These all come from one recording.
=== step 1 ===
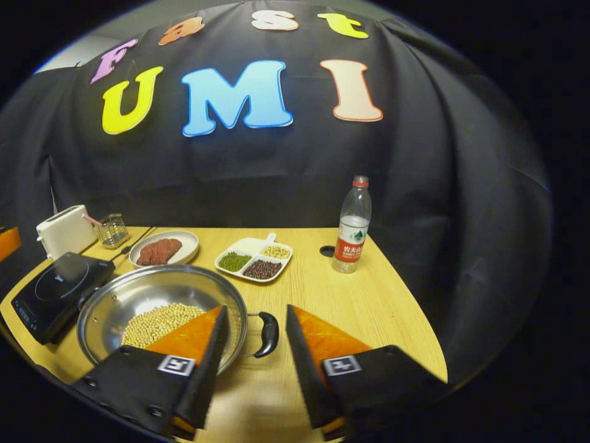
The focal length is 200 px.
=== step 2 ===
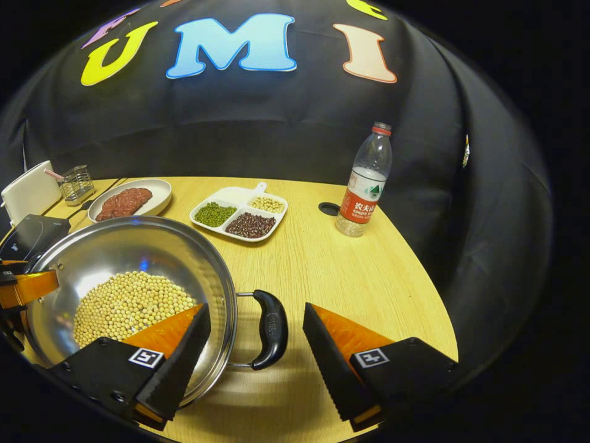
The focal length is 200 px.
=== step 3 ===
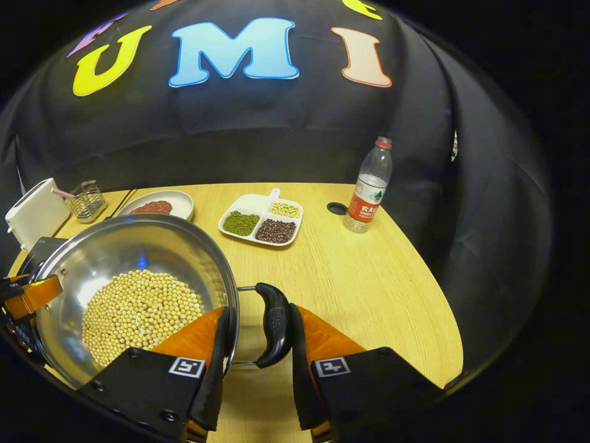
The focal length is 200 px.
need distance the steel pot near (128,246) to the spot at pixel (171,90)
49.0 cm.
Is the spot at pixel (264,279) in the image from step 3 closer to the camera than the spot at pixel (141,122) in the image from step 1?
Yep.
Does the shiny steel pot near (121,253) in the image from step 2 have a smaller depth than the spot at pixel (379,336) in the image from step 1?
Yep.
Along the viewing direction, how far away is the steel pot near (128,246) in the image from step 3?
18.9 cm.
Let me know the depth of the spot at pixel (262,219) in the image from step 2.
34.8 cm.
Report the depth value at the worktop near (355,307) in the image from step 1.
32.3 cm.
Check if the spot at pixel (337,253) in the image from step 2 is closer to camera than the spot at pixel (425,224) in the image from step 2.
Yep.
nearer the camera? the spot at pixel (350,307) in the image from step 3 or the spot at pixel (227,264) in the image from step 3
The spot at pixel (227,264) in the image from step 3.
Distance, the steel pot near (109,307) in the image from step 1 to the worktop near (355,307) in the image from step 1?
44.6 cm.
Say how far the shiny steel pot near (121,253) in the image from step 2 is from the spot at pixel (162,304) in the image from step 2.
11.1 cm.
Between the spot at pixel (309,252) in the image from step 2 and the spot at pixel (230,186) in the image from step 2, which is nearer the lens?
The spot at pixel (309,252) in the image from step 2.
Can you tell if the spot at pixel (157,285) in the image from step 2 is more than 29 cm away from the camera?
Nope.
